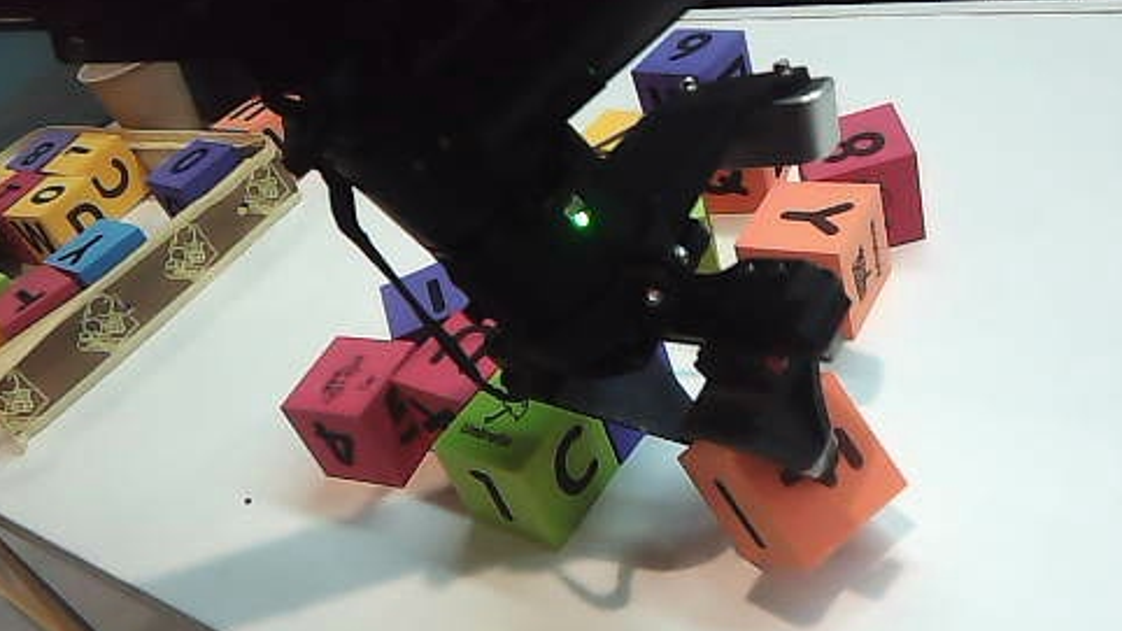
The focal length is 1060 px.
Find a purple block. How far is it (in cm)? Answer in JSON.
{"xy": [706, 54], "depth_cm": 62.4}
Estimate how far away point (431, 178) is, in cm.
28.1
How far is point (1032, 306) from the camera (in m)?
0.46
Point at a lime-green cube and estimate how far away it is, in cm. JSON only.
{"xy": [531, 464], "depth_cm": 42.1}
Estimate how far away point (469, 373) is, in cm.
44.1
